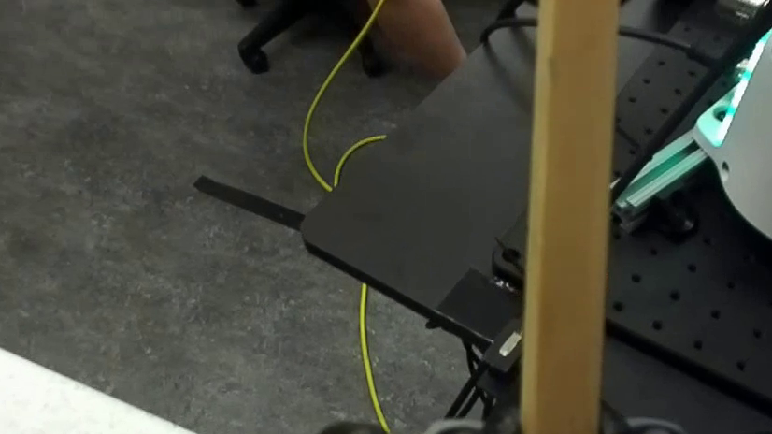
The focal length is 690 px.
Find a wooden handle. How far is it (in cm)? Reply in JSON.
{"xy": [575, 119], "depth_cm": 13.4}
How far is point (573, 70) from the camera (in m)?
0.133
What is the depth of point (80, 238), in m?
1.555
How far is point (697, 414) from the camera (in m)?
0.390
